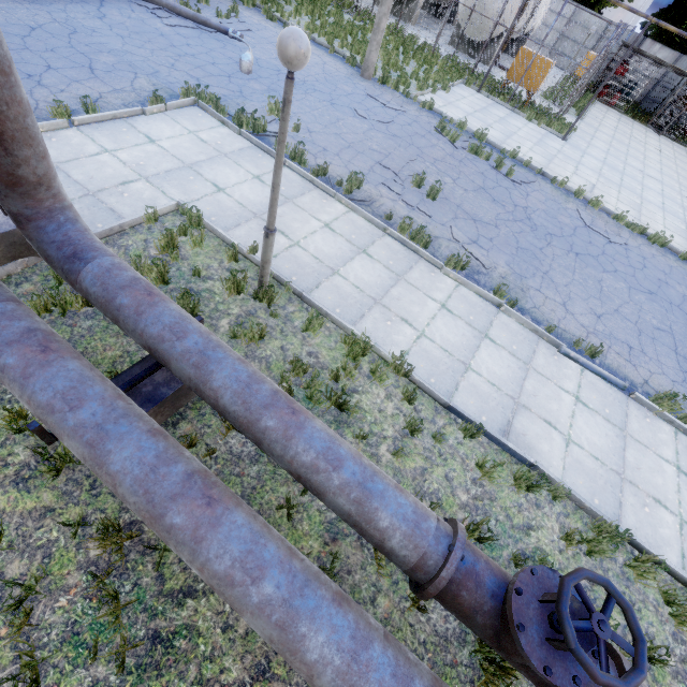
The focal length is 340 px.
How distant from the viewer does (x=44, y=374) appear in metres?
2.89

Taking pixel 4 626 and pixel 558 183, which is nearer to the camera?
pixel 4 626

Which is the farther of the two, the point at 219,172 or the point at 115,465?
the point at 219,172

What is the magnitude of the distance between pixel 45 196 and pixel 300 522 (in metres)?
4.41

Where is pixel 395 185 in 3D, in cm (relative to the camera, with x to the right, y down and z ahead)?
(140, -425, 921)

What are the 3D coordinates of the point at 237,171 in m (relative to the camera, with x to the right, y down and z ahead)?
(-2.35, -3.83, 7.63)

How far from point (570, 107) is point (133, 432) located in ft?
89.6

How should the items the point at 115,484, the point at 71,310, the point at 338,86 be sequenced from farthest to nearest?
1. the point at 338,86
2. the point at 71,310
3. the point at 115,484

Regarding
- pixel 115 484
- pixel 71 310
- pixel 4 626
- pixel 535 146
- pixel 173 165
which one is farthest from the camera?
pixel 535 146

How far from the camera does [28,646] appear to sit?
9.36 feet

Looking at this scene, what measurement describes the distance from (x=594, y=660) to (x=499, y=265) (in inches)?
294

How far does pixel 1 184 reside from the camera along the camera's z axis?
130 inches

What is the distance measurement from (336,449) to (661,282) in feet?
40.6

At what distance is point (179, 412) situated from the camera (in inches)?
168

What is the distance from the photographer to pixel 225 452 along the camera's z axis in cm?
416

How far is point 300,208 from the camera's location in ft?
24.5

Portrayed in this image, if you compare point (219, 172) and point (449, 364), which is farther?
point (219, 172)

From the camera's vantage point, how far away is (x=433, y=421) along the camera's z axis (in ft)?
17.2

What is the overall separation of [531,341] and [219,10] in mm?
17056

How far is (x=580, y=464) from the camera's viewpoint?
5543mm

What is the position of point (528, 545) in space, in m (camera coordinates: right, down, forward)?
(2.44, 2.67, 4.53)

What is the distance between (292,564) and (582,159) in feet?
65.7

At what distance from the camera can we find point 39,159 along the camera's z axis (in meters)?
3.32
